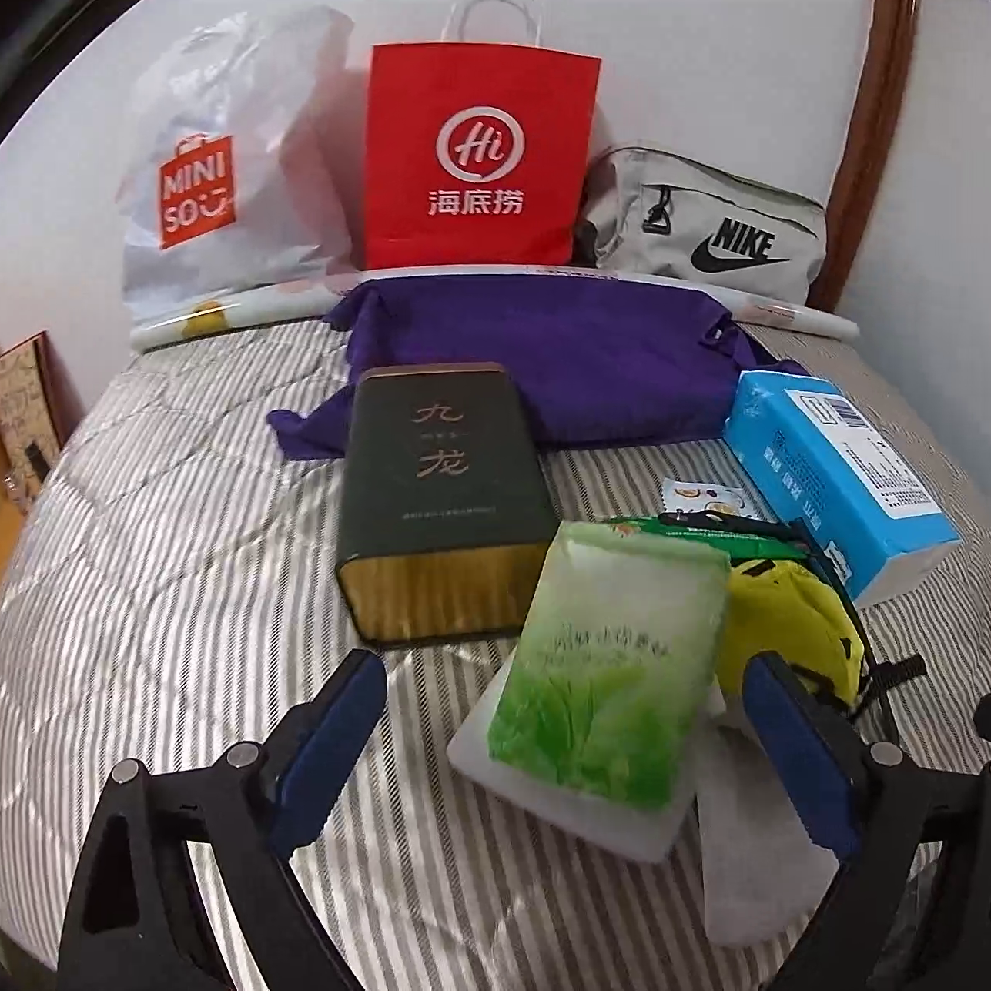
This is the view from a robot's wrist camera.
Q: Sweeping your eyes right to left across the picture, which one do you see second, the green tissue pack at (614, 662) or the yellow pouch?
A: The green tissue pack
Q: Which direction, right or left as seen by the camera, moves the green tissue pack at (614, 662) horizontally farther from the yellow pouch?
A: Left
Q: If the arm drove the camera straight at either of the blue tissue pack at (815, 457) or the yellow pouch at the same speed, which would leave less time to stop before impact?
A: The yellow pouch
